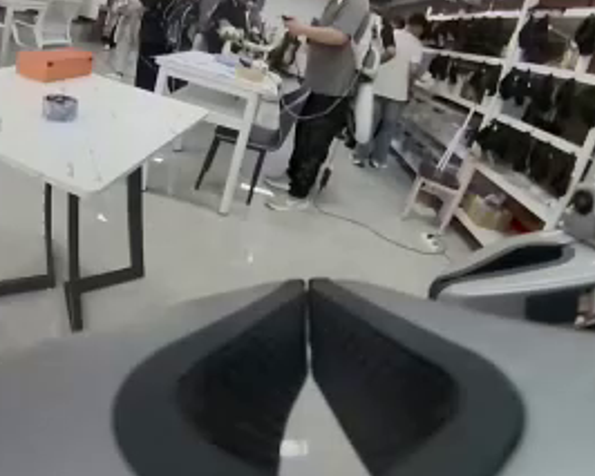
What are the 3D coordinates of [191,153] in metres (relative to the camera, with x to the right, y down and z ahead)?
(-0.814, -0.615, 2.450)

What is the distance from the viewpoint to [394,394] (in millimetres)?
85

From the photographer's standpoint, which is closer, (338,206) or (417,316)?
(417,316)

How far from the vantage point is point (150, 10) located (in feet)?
6.42

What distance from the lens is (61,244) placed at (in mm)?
1331

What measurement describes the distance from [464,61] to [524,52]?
81.1 centimetres

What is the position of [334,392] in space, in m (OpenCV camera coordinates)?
(0.012, 0.051, 0.115)

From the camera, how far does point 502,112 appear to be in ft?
7.53

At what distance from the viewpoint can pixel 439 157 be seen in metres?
2.91

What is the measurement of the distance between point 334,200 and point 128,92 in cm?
183.5

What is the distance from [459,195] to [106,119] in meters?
2.51

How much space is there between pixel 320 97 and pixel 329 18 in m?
0.50

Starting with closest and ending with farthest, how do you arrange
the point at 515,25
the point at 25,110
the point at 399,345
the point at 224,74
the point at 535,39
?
the point at 399,345
the point at 25,110
the point at 224,74
the point at 535,39
the point at 515,25

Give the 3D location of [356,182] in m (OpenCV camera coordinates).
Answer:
(0.547, -0.497, 3.072)

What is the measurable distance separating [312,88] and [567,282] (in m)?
2.00

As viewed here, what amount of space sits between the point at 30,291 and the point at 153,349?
1.42m

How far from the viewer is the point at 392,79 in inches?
103.70

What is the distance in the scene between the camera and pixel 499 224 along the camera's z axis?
8.205ft

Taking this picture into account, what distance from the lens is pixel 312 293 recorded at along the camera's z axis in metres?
0.12

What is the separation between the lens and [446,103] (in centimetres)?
305.6

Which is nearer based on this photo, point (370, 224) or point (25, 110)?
point (25, 110)

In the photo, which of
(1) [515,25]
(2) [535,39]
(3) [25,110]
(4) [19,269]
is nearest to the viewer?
(3) [25,110]

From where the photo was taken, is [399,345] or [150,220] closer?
[399,345]
